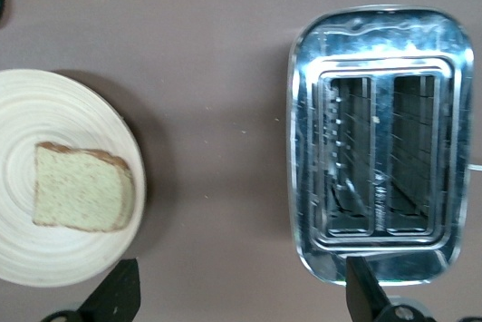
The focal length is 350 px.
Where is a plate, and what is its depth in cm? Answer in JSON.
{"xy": [24, 107], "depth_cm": 47.3}
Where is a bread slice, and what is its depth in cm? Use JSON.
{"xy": [85, 192], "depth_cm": 48.0}
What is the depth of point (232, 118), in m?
0.482
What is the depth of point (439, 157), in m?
0.298
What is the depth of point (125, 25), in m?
0.471
